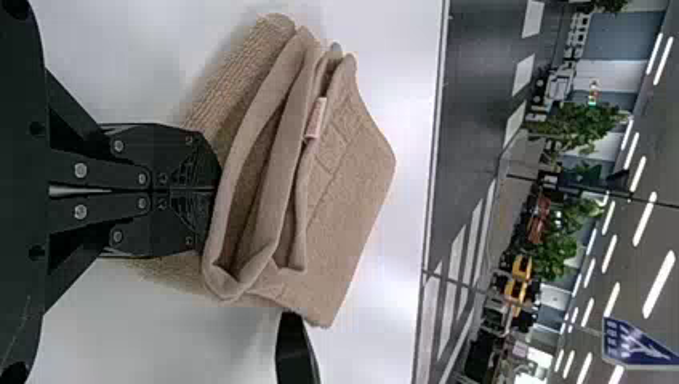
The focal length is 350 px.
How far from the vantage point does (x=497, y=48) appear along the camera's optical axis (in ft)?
14.14

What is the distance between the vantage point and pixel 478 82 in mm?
3906

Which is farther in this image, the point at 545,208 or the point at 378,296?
the point at 545,208

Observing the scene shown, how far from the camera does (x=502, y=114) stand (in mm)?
5471

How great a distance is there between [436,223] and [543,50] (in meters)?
6.44

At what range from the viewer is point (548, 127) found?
773.5 cm

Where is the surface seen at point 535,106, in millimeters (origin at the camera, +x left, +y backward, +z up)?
(-4627, -8133, 1990)

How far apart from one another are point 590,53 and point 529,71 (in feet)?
18.86

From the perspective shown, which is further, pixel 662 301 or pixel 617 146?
pixel 617 146

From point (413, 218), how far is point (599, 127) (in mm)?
9009

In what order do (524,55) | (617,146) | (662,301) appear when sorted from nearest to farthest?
(662,301), (524,55), (617,146)

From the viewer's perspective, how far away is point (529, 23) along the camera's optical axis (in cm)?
574.6

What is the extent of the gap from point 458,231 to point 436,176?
1.57 m

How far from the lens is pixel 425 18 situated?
0.43m

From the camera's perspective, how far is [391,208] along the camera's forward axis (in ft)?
1.57

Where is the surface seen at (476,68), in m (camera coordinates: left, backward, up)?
(-1.483, -3.744, 1.331)

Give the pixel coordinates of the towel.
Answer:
[353, 184]

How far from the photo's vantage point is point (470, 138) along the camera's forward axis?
4.13m
